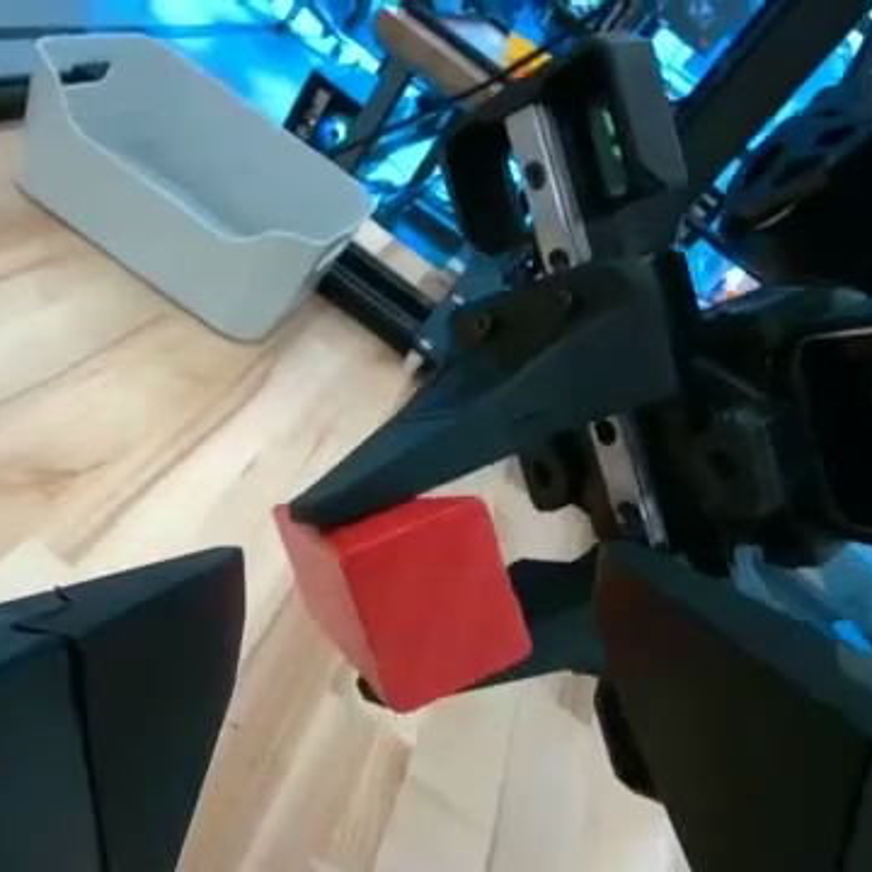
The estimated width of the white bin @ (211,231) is 0.189 meters.
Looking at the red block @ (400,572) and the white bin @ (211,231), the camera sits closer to the red block.
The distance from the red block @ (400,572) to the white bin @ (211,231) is 0.349 meters.
